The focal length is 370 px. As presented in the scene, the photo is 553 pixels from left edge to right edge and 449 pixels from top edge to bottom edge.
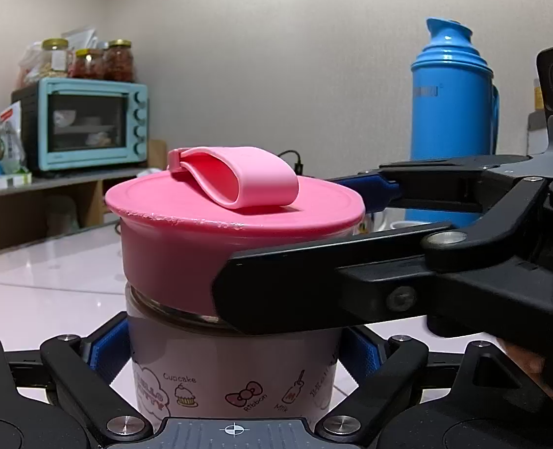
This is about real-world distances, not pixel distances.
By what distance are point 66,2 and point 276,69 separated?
908mm

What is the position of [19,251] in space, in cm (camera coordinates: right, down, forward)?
(-37.8, 3.9, 44.7)

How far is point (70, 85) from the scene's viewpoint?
3.018 ft

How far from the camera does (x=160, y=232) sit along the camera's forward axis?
8.7 cm

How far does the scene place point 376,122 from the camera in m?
0.93

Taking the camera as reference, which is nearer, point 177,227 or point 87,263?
point 177,227

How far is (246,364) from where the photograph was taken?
93 millimetres

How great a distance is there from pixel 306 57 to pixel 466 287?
102.2 cm

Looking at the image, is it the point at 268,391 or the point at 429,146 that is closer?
the point at 268,391

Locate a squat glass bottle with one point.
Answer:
(233, 373)

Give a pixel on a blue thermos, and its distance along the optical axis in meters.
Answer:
(453,103), 0.406 meters

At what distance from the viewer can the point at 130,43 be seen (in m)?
1.11

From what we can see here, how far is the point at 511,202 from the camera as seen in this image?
88 millimetres

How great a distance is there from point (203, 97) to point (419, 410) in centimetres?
118.2

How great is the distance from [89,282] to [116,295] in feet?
0.18

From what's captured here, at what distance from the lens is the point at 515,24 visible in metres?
0.70

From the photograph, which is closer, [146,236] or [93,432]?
[93,432]

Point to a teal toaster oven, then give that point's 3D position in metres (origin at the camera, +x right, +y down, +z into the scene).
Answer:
(86, 128), at (-0.603, -0.315, 1.037)

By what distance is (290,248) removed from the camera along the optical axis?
86 millimetres

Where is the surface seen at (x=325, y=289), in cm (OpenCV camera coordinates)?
(1.2, 1.5, 8.6)
